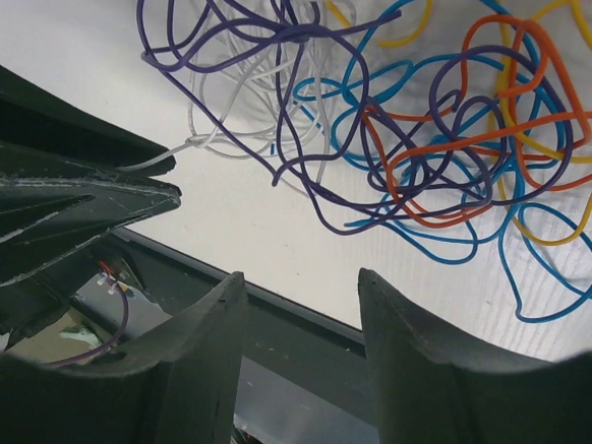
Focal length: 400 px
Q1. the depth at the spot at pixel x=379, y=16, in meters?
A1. It's about 0.145 meters away.

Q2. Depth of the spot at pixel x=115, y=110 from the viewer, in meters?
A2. The camera is 0.289 meters from the spot at pixel x=115, y=110.

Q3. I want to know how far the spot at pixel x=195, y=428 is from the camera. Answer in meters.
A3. 0.078 meters from the camera.

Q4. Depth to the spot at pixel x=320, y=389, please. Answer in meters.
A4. The depth is 0.418 meters.

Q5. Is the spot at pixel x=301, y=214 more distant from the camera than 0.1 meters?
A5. yes

